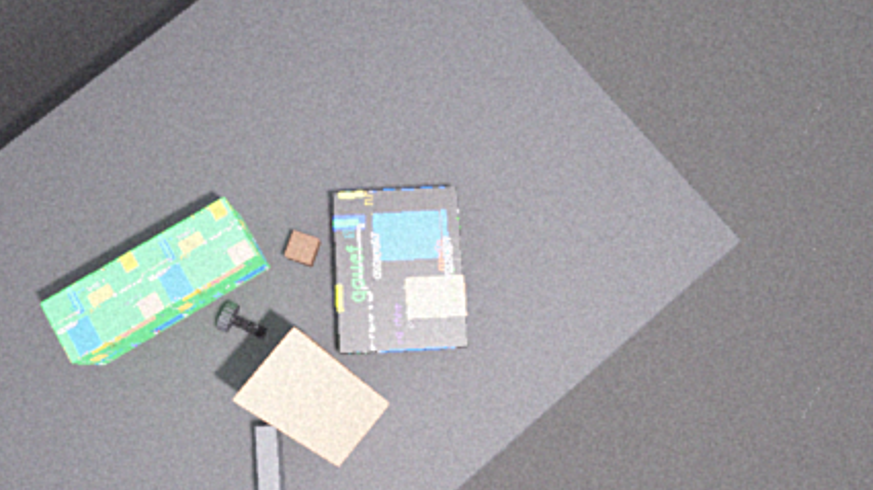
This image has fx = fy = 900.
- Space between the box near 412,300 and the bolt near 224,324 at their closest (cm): 7
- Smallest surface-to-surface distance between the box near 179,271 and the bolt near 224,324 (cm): 1
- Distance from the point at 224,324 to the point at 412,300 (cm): 18
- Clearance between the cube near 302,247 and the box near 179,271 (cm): 2
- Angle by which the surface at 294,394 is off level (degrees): 54
